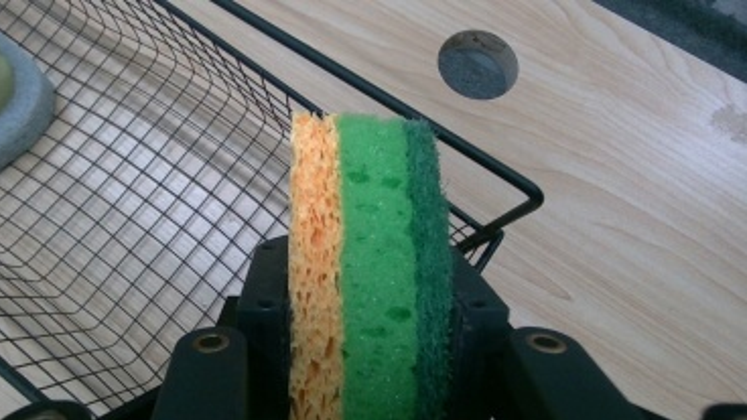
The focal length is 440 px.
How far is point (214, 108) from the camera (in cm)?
25.9
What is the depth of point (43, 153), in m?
0.250
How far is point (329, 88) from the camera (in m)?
0.263
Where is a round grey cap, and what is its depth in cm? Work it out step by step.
Position in the image: (478, 63)
Edges: (450, 37), (506, 92)
Size in the image = sqrt((506 - 450)^2 + (92 - 37)^2) = 78 px
Physical size: about 5.1 cm
Distance = focal length * physical size / size in the image = 440 * 5.1 / 78 = 28.8 cm
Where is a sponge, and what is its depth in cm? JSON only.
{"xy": [368, 193], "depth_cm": 7.7}
